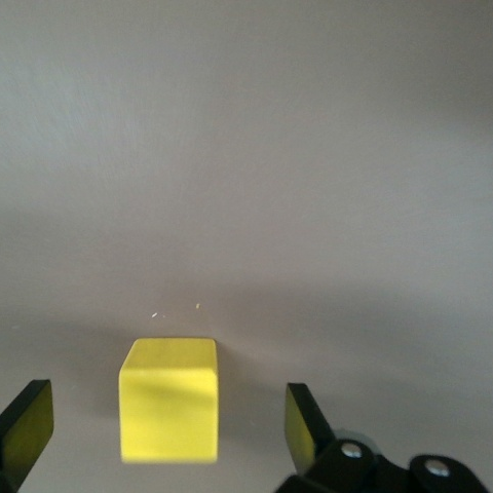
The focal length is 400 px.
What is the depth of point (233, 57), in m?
0.229
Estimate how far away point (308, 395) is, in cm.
13.4
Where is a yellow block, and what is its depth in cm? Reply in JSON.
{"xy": [169, 400], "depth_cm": 20.0}
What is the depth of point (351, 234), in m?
0.236
